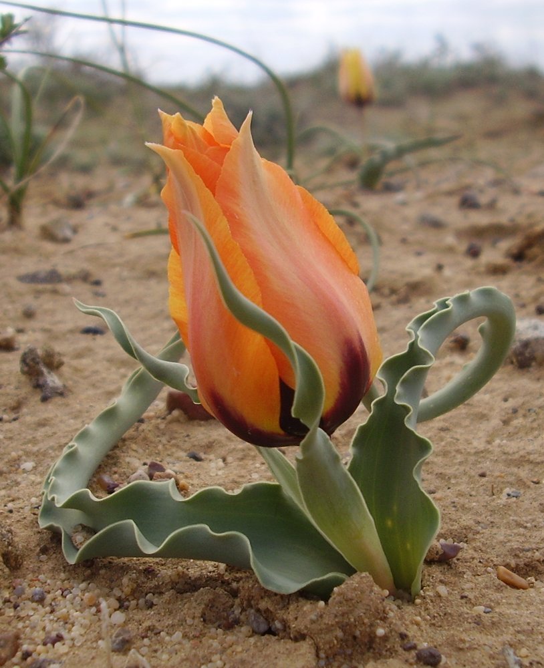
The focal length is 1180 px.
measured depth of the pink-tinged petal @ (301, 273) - 23.4 centimeters
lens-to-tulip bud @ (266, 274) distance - 23.1 centimeters
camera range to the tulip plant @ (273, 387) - 23.3 centimeters
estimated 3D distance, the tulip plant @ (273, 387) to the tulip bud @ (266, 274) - 2.2 centimeters
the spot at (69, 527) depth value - 28.5 centimeters
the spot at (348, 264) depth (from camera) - 24.9 centimeters
